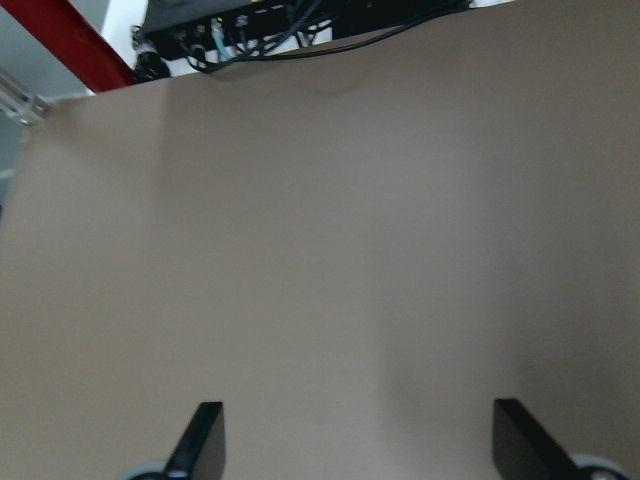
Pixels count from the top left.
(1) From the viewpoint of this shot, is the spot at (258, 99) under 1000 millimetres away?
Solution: yes
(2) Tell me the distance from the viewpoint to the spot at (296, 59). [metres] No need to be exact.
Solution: In this image, the depth of the spot at (296, 59) is roughly 0.50 metres.
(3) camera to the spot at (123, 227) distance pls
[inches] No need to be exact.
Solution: The spot at (123, 227) is at a depth of 19 inches.
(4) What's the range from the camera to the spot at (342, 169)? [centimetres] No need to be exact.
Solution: The spot at (342, 169) sits 44 centimetres from the camera.
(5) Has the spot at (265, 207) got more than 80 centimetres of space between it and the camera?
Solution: no
